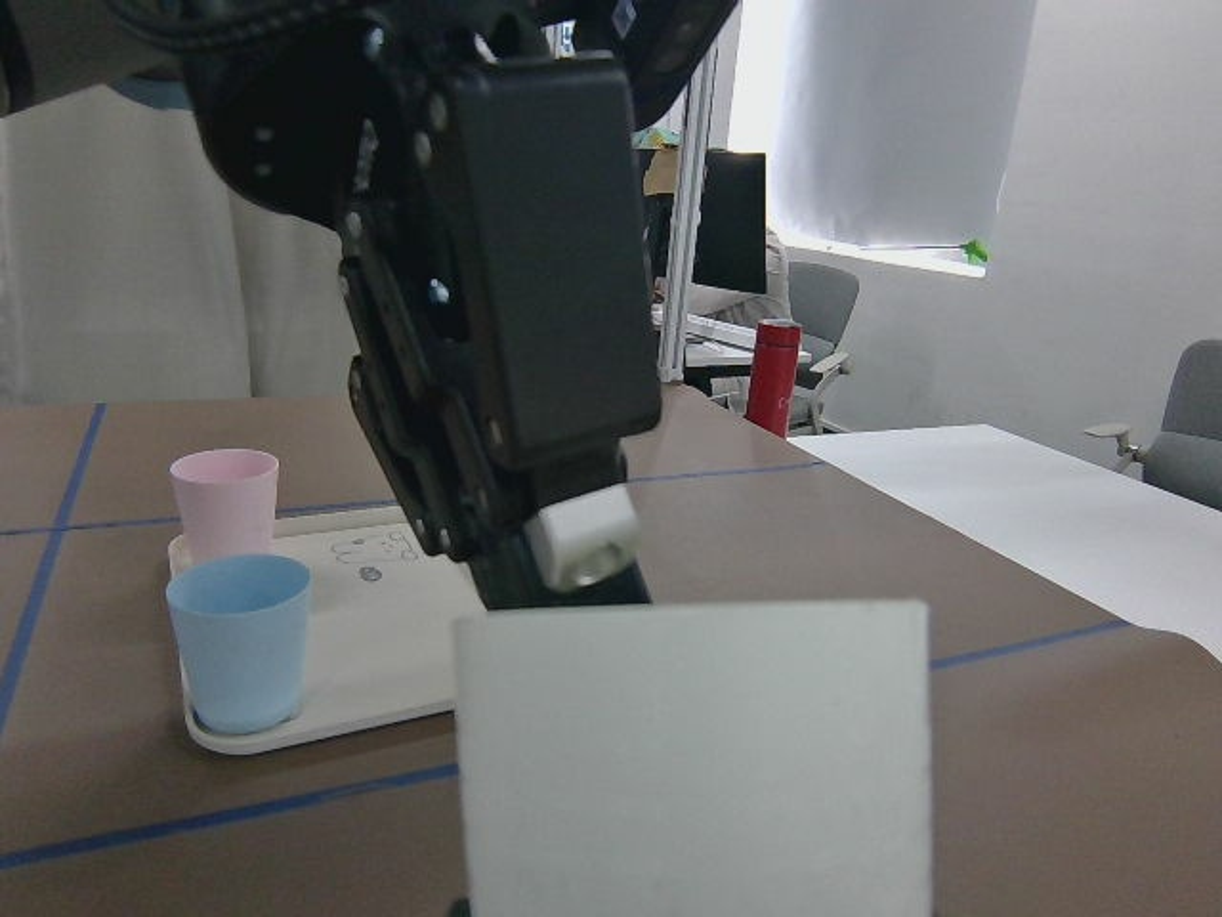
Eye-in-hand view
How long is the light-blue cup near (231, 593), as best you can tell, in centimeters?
10.0 cm
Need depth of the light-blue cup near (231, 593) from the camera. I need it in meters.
0.519 m
